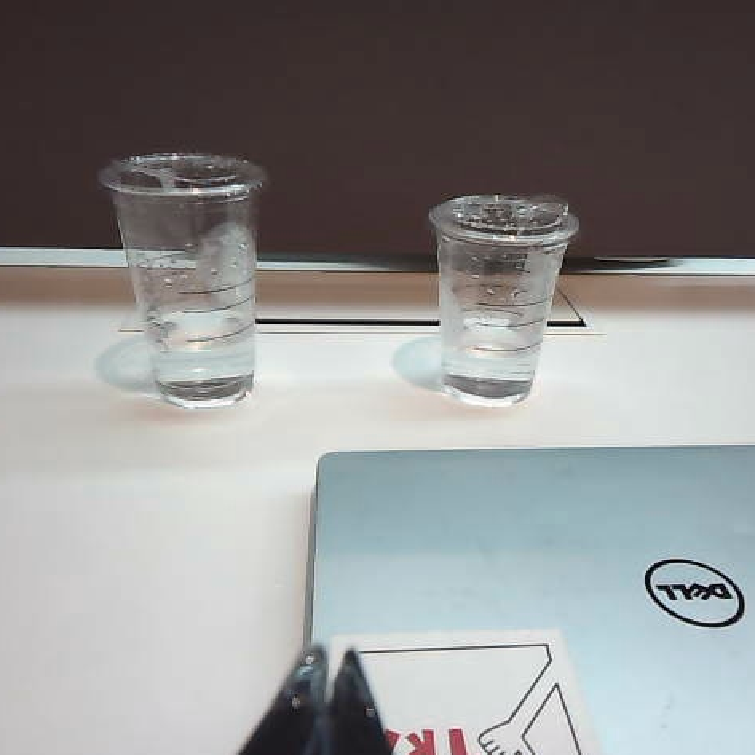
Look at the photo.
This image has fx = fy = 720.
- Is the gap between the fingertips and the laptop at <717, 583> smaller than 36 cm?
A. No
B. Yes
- B.
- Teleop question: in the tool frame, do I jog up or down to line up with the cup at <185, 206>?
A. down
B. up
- A.
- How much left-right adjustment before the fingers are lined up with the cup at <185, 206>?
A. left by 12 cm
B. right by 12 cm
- A.
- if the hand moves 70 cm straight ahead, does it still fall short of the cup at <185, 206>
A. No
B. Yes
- A.
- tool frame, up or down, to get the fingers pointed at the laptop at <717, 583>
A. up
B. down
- B.
